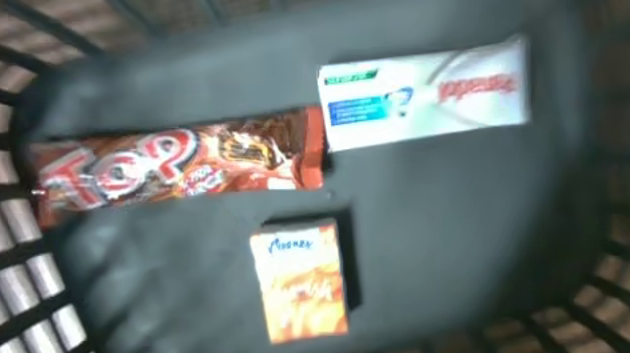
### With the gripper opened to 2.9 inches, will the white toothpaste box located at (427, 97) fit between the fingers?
yes

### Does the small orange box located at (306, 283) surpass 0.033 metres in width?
yes

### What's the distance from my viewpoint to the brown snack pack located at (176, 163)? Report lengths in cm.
I'd say 25.9 centimetres.

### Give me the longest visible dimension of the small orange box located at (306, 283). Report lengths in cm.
close to 7.3 centimetres

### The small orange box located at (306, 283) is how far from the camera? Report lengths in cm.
Its depth is about 27.1 centimetres.

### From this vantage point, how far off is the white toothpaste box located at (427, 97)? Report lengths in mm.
It's roughly 251 millimetres from the lens.

